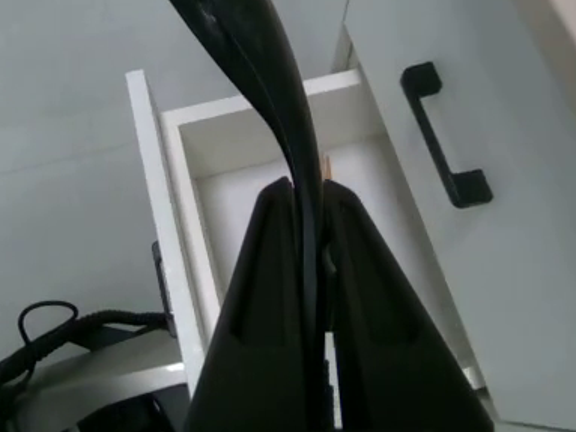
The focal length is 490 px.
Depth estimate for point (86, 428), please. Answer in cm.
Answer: 65.2 cm.
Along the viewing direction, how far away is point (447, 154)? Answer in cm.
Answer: 33.8 cm.
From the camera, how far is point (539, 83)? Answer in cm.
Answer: 23.2 cm.
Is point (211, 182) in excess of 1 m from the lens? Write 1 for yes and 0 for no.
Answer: 0
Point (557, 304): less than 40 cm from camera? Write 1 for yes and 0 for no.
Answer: 1
